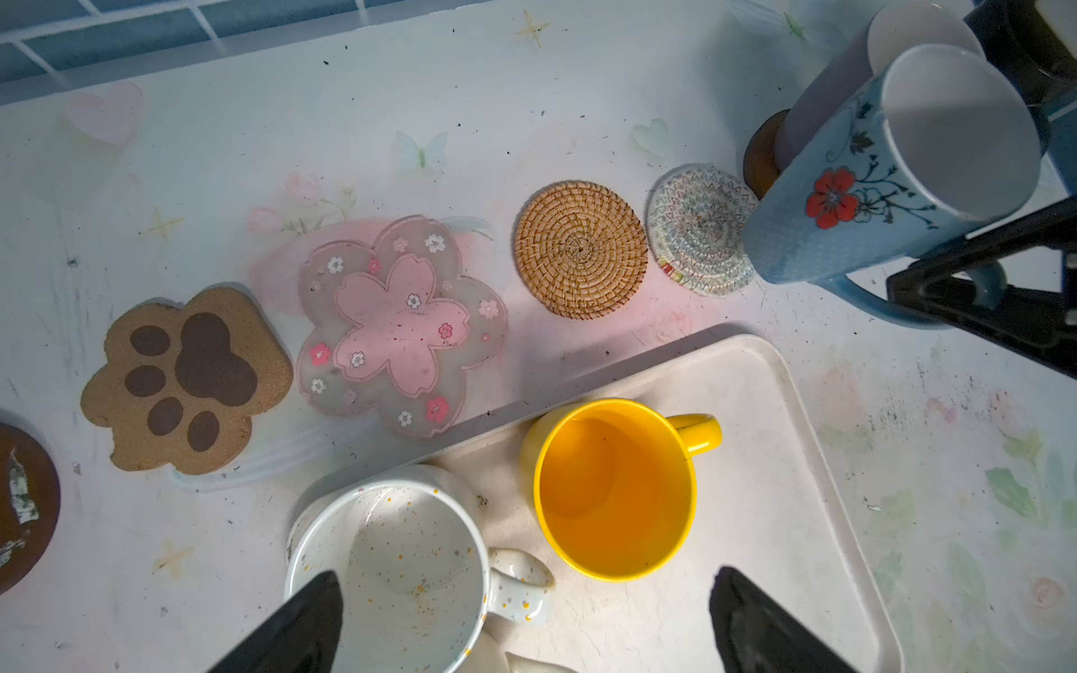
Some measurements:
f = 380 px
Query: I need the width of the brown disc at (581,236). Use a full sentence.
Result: The real-world width of the brown disc at (581,236) is close to 10.6 centimetres.
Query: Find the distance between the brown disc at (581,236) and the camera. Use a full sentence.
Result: The distance between the camera and the brown disc at (581,236) comes out to 30.0 centimetres.
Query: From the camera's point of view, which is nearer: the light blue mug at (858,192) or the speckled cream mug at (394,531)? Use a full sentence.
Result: Between the light blue mug at (858,192) and the speckled cream mug at (394,531), the one closer to the camera is the light blue mug.
